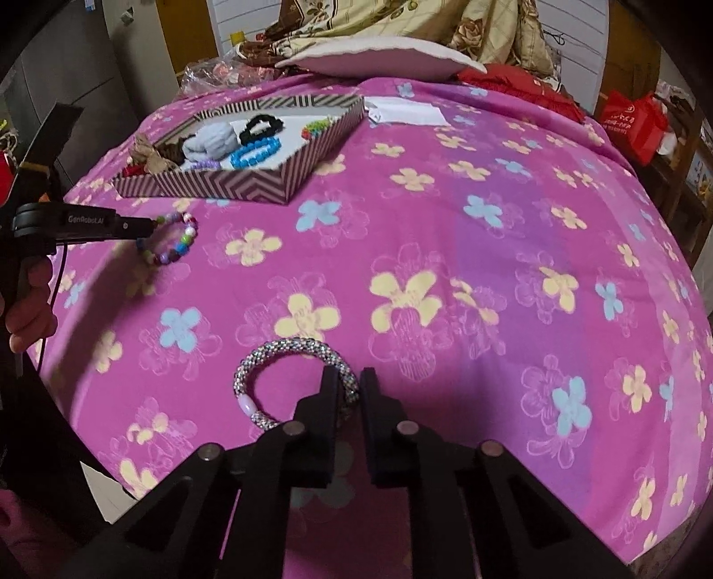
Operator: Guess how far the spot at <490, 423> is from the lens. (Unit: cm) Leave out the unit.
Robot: 11.6
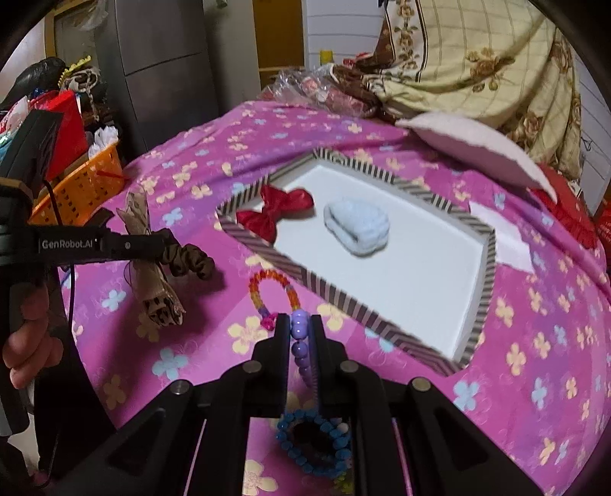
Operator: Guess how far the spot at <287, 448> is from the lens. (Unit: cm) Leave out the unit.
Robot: 14.2
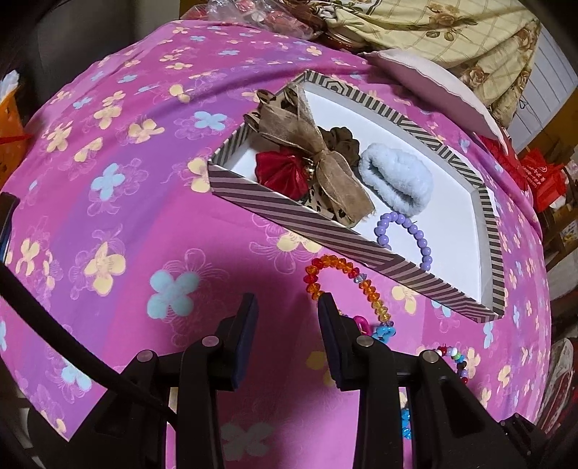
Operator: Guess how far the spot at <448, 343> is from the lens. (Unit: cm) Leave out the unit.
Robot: 16.5
